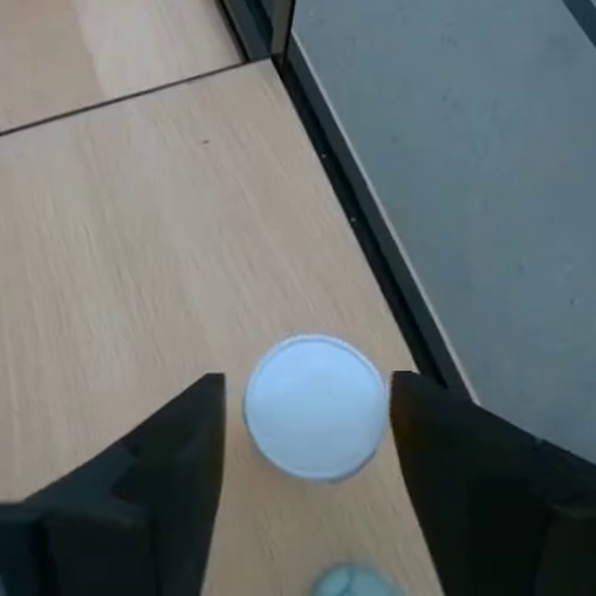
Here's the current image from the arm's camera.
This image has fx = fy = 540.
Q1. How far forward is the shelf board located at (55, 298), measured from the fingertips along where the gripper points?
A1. 57 mm

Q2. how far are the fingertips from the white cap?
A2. 15 mm

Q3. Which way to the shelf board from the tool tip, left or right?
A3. left

